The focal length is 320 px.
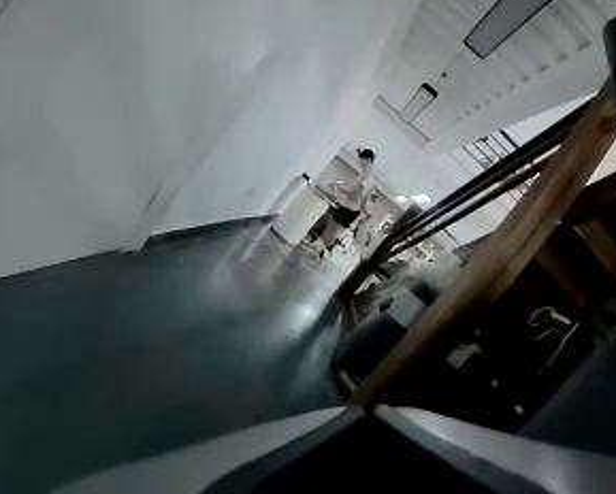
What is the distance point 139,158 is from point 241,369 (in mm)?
852

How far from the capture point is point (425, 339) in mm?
1217

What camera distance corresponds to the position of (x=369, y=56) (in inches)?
93.53

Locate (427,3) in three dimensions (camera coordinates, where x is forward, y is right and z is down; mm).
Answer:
(2215, 937, -2091)

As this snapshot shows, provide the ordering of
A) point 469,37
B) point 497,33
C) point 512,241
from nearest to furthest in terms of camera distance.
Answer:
point 512,241 → point 497,33 → point 469,37

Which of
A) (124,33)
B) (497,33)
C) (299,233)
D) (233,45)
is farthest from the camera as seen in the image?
(299,233)

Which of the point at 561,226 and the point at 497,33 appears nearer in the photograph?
the point at 561,226

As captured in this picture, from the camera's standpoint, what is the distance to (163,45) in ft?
2.298

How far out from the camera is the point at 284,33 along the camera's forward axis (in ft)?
3.663

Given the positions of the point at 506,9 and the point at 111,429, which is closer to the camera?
the point at 111,429

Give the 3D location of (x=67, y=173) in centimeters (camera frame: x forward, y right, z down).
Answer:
(73.2, -61.5, -18.5)

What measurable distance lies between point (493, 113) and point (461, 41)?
82.7cm

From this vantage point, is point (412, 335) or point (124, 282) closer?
point (124, 282)

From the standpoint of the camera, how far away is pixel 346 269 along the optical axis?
4.663m

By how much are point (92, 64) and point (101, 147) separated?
0.258 meters

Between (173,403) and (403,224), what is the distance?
2596 millimetres

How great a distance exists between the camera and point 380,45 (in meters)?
2.391

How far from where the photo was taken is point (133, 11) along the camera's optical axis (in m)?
0.550

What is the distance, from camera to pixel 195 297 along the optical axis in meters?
1.455

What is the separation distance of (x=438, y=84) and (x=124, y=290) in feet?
11.647

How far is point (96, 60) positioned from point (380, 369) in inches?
56.57

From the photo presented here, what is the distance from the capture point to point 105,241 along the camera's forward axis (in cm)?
113.3

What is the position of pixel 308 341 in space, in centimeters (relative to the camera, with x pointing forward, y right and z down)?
(193.6, -0.8, 58.4)
